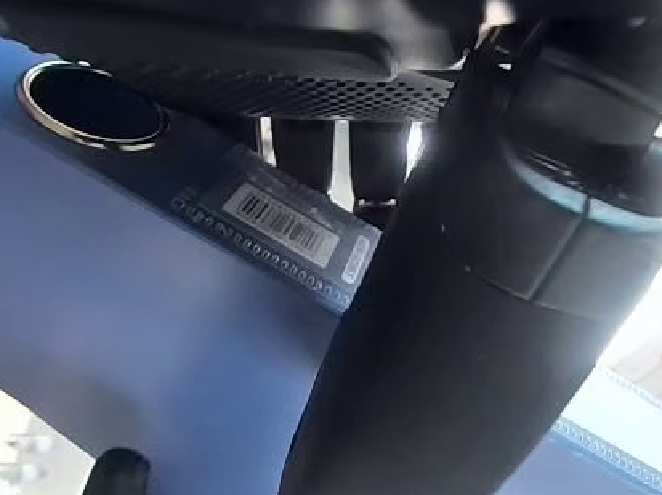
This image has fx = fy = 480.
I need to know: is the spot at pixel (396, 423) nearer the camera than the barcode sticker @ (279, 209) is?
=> Yes
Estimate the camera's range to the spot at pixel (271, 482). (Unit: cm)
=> ~15.2 cm
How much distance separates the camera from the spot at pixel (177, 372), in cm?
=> ~13.2 cm
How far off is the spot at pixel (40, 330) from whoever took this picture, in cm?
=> ~15.9 cm
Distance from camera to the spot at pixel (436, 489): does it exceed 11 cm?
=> No
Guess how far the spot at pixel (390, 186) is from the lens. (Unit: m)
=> ~0.130 m
